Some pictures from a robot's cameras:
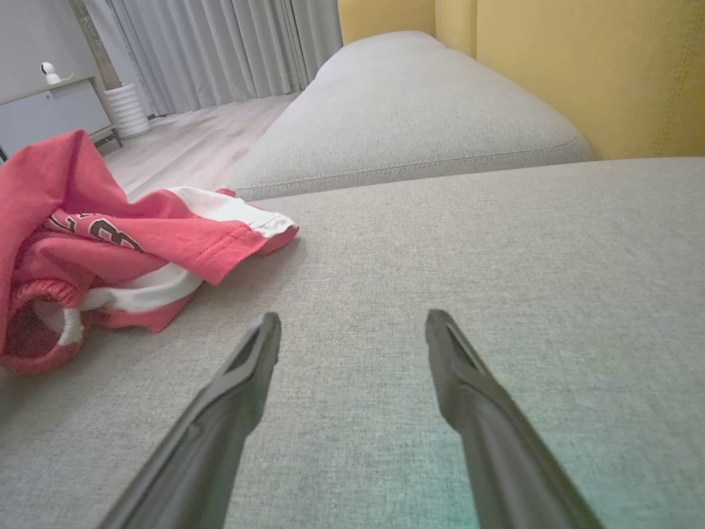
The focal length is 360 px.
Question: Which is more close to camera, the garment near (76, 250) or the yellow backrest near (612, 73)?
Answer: the garment

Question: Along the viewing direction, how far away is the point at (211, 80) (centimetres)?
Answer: 338.7 centimeters

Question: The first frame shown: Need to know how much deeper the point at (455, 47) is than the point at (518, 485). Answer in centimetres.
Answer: 153.5 centimeters

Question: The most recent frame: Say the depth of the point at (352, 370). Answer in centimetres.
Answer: 16.0 centimeters

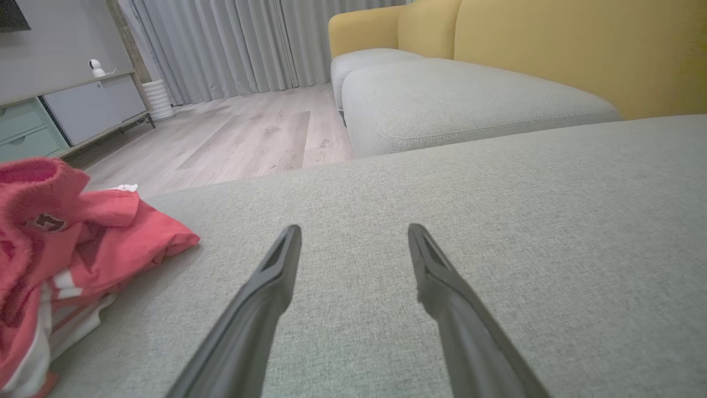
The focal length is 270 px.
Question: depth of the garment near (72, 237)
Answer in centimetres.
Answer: 16.8 centimeters

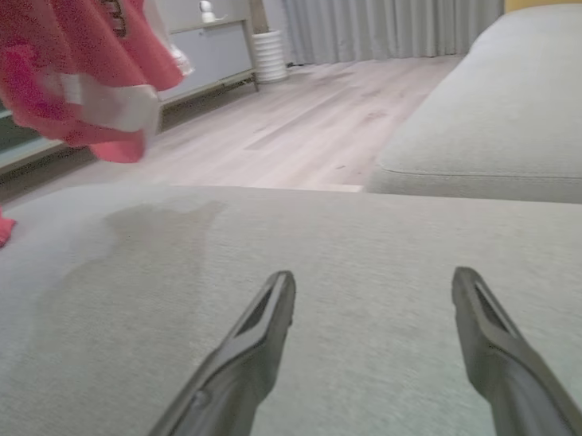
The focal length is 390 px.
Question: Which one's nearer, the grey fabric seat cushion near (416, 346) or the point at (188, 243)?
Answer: the grey fabric seat cushion near (416, 346)

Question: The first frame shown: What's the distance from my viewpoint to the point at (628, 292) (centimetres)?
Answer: 17.7 centimeters

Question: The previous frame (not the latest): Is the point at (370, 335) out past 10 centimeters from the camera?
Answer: yep

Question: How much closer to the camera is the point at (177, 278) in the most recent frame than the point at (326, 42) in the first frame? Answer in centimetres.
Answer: 288.4 centimeters

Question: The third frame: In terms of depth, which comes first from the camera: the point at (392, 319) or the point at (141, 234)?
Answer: the point at (392, 319)

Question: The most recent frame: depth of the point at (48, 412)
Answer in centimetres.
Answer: 20.6 centimeters

